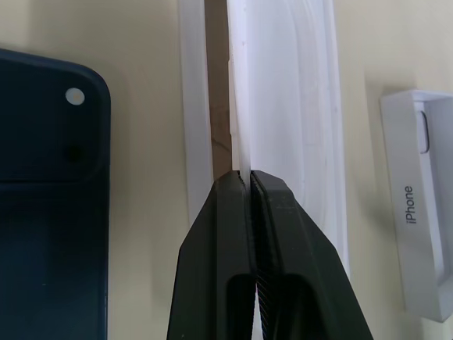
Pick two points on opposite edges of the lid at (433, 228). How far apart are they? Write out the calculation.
Physical size ≈ 18.5 cm
Endpoints: (415, 90), (445, 321)
Apparent size = √((445 − 415)² + (321 − 90)²) = 233 px
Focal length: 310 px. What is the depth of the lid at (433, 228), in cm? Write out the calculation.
Distance from the camera = focal length × physical size / apparent size = 310 × 18.5 / 233 = 24.6 cm
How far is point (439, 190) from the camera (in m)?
0.288
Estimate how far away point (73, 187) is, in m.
0.108
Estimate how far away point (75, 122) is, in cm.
10.9
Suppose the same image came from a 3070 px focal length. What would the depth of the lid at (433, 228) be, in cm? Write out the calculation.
Distance from the camera = focal length × physical size / apparent size = 3070 × 18.5 / 233 = 243.8 cm
